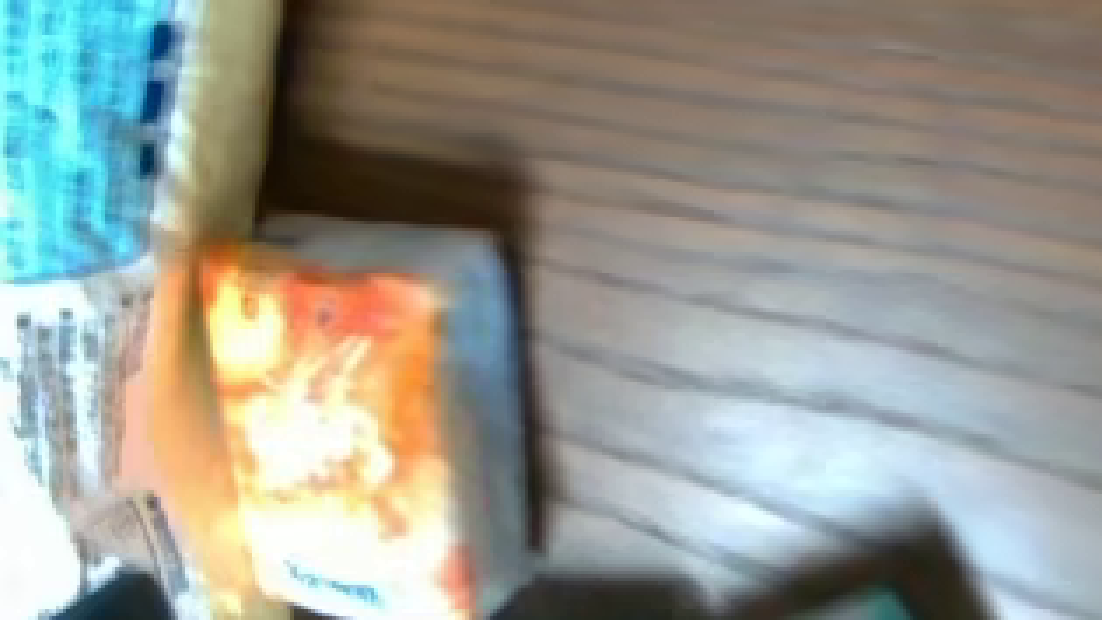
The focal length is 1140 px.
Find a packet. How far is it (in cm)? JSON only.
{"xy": [358, 306], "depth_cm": 19.4}
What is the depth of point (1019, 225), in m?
0.18
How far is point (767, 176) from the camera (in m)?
0.19
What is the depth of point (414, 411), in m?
0.20
